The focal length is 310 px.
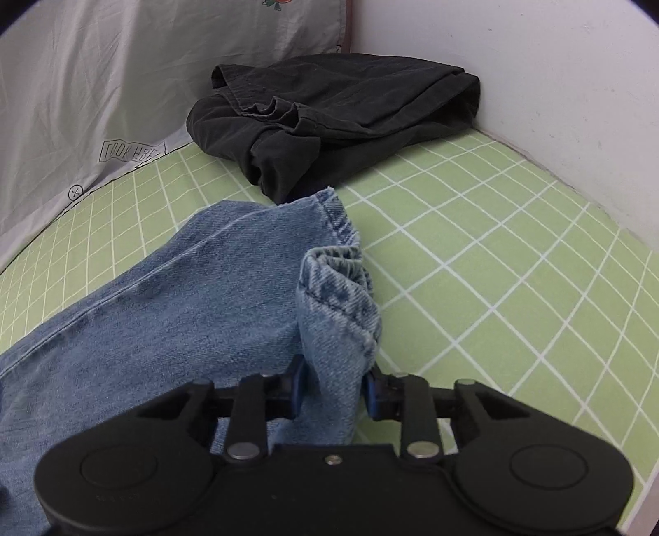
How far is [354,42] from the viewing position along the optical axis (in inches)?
16.39

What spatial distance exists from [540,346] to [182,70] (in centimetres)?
51.6

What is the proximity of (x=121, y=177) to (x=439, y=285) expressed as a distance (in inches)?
18.00

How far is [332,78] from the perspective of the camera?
34.5cm

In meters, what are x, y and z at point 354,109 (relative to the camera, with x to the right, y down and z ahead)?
(0.020, -0.189, 0.291)

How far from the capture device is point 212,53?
1.055 feet

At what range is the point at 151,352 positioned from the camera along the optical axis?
169mm

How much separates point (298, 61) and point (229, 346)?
423 mm

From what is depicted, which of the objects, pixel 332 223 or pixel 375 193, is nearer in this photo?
pixel 332 223

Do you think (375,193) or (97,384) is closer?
(97,384)

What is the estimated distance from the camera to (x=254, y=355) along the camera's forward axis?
15.1 cm

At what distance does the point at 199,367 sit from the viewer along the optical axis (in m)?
0.15

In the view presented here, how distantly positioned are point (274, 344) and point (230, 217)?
0.339ft

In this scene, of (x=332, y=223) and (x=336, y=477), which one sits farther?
(x=332, y=223)

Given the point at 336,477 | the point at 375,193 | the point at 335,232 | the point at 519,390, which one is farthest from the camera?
the point at 375,193

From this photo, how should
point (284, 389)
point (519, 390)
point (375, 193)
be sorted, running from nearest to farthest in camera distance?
point (284, 389) < point (519, 390) < point (375, 193)

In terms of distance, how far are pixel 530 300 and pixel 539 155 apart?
21.4 cm

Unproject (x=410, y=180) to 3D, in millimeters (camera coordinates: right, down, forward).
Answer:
(70, -98, 270)

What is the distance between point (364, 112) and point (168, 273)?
0.25 meters

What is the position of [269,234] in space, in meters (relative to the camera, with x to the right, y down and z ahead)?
(-0.044, -0.033, 0.195)

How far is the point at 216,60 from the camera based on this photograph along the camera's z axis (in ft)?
1.10

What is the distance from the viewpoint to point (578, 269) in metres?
0.19

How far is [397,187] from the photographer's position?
0.867ft
